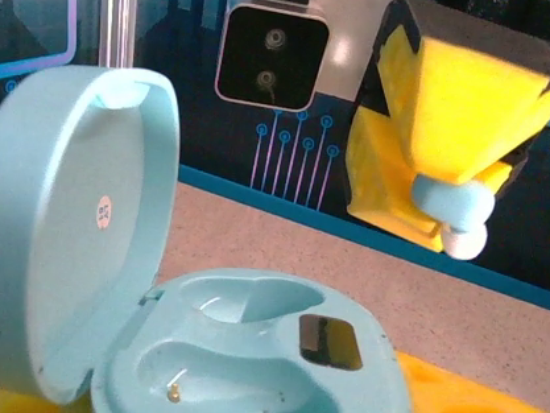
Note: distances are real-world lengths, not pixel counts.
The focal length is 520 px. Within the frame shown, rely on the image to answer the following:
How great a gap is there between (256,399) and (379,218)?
3.71 inches

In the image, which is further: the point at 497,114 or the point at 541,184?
the point at 541,184

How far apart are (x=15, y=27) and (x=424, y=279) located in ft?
1.948

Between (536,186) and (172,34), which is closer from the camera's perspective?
(536,186)

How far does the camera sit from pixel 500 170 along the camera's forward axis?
0.177 m

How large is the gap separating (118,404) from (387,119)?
14.8 cm

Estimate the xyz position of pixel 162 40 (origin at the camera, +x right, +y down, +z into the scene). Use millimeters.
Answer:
(-169, -251, 759)

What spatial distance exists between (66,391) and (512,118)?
119 millimetres

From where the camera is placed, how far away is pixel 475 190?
136 mm

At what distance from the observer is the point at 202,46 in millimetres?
740

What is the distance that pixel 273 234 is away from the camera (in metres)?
0.676

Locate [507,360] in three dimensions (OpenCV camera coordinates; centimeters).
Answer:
(23.5, 15.7, 53.7)

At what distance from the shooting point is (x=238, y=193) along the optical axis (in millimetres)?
793

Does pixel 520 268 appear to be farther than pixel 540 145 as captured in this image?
Yes

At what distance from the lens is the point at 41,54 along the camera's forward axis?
0.662 metres

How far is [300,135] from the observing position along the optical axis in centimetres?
73.9

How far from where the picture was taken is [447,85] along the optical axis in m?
0.135

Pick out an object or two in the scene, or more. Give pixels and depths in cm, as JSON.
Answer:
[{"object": "light-blue earbud", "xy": [454, 205], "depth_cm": 13.5}]
